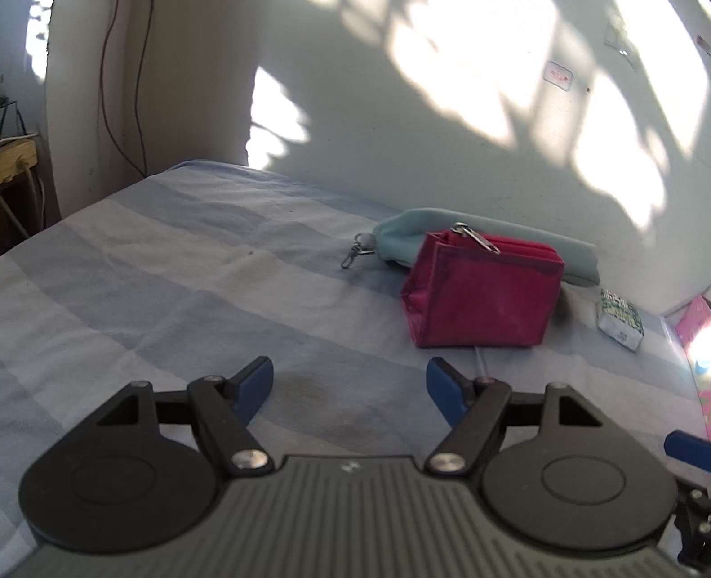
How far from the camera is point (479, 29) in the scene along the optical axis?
0.810 feet

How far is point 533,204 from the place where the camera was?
13.41 inches

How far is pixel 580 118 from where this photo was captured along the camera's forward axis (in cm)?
26.7

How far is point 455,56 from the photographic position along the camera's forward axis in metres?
0.27

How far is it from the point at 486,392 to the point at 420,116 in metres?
0.31

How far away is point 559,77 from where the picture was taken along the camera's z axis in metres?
0.25

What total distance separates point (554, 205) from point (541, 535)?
15.11 inches

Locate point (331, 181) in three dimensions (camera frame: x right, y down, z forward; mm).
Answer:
(-28, -129, 389)

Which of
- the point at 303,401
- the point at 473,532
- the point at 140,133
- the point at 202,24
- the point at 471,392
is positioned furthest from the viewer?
the point at 140,133

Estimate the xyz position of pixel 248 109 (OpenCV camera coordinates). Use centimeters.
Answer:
(-13.0, -22.1, 35.5)

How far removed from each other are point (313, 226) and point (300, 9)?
254 millimetres

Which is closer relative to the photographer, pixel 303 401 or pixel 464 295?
pixel 303 401

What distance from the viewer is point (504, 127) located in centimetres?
30.2

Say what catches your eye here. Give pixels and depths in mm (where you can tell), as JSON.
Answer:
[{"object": "cable", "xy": [137, 85]}, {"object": "wooden stand", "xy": [16, 161]}, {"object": "long pale-green pouch", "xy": [579, 259], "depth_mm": 234}, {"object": "pink biscuit tin", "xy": [700, 355]}, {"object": "small green-and-white tissue pack", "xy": [620, 320], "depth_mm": 252}, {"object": "magenta zip purse", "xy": [484, 299], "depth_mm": 193}]

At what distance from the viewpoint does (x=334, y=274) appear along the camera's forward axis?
0.801 ft

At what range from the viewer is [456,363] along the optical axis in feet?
0.65

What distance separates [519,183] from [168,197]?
374mm

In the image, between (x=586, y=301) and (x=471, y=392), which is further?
(x=586, y=301)
